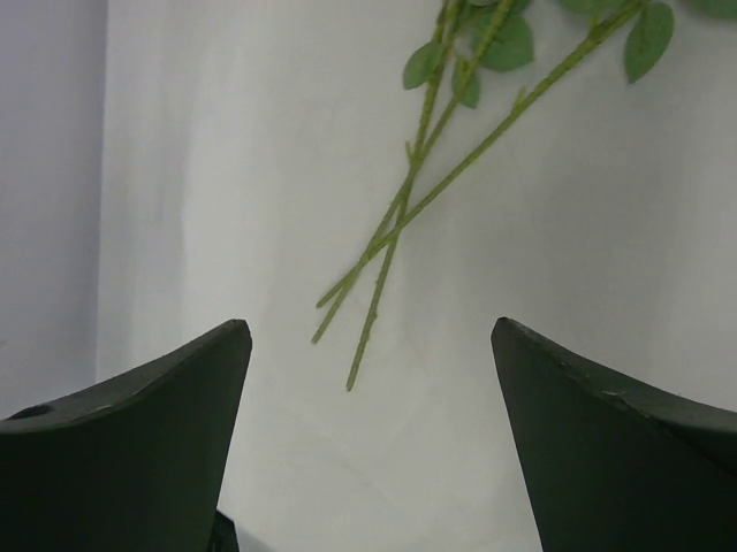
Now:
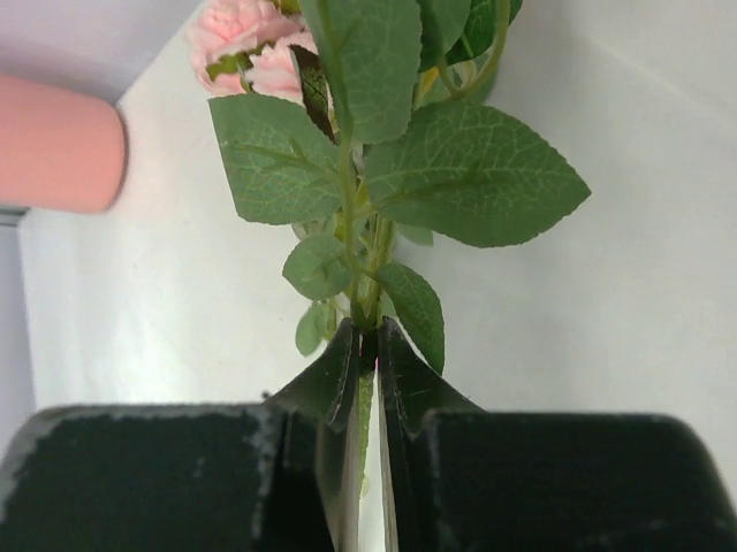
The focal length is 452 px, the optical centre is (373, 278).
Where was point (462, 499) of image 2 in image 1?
on the gripper
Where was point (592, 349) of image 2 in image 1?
[701, 113]
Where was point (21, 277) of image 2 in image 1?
[104, 15]
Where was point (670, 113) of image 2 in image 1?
out of view
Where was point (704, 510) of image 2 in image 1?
on the gripper
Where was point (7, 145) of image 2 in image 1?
out of view
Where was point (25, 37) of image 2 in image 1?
out of view
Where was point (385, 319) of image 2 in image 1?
moved
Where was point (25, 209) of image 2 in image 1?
out of view
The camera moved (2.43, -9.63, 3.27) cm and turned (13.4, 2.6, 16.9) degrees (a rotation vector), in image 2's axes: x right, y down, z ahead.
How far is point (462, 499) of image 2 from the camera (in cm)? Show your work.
Match in image 1: it moves with the camera, so can't triangulate
Depth ≈ 3.0 cm
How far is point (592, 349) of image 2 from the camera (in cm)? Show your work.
Match in image 1: (701, 113)
Lens distortion: small
Corrected for the turn = (701, 113) rotated by (-13.4, -2.6, -16.9) degrees = (608, 152)
Shift in y = 152 - 349 = -197 px
Pixels from centre = 152 - 278 = -126 px
Depth = (focal length × move down - pixels from centre × move ahead) / shift = (452 × (-9.63) - (-126) × 3.27) / (-197) = (-4352.76 - (-412.02)) / (-197) = -3940.74 / (-197) = 20.0 cm
